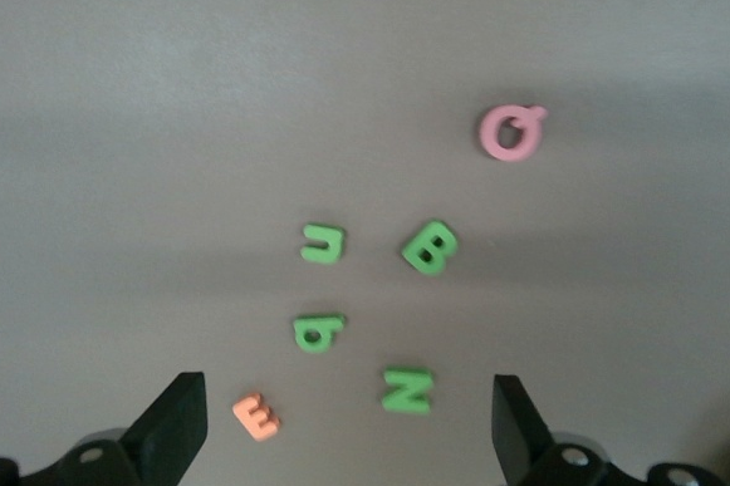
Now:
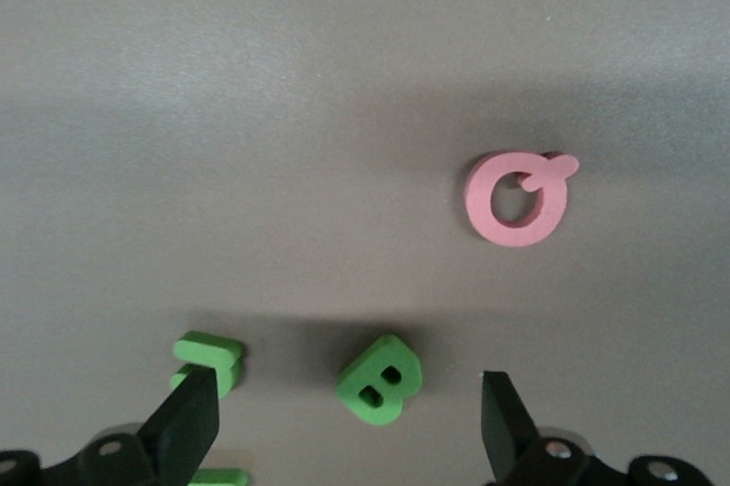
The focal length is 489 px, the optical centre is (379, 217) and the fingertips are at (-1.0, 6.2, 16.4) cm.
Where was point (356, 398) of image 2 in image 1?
[416, 258]
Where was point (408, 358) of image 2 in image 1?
[448, 232]
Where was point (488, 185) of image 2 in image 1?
[494, 125]
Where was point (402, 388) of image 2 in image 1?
[445, 250]
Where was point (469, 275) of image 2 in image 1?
[484, 181]
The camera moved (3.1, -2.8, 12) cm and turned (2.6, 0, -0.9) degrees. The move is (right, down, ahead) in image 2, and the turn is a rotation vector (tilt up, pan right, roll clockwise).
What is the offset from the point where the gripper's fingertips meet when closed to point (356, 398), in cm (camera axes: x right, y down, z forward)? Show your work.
Same point in image 1: (416, 258)
Lens distortion: small
Corrected for the turn = (416, 258) rotated by (-2.6, 0, 0.9) degrees = (415, 281)
Parallax in y = 281 - 398 = -117 px
Pixels from centre = 281 - 217 = 64 px
Depth = (focal length * move down - pixels from centre * move ahead) / parallax = (489 * (-2.8) - 64 * 12) / (-117) = (-1369.2 - 768) / (-117) = -2137.2 / (-117) = 18.3 cm
Right of the camera = (x - centre x) * depth / focal length = (356 - 379) * 18.3 / 489 = -0.9 cm
Down from the camera = (y - centre y) * depth / focal length = (398 - 217) * 18.3 / 489 = 6.8 cm
Offset = (right, down, depth) - fingertips = (-0.9, 6.8, 18.3) - (-1.0, 6.2, 16.4) = (0.1, 0.6, 1.9) cm
Is that point where the fingertips would close? no
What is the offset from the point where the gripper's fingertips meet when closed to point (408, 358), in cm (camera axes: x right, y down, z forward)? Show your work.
Same point in image 1: (448, 232)
Lens distortion: small
Corrected for the turn = (448, 232) rotated by (-2.6, 0, 0.9) degrees = (448, 255)
Parallax in y = 255 - 358 = -103 px
Pixels from centre = 255 - 217 = 38 px
Depth = (focal length * move down - pixels from centre * move ahead) / parallax = (489 * (-2.8) - 38 * 12) / (-103) = (-1369.2 - 456) / (-103) = -1825.2 / (-103) = 17.7 cm
Right of the camera = (x - centre x) * depth / focal length = (408 - 379) * 17.7 / 489 = 1.0 cm
Down from the camera = (y - centre y) * depth / focal length = (358 - 217) * 17.7 / 489 = 5.1 cm
Offset = (right, down, depth) - fingertips = (1.0, 5.1, 17.7) - (-1.0, 6.2, 16.4) = (2.0, -1.1, 1.3) cm
Is that point where the fingertips would close? maybe
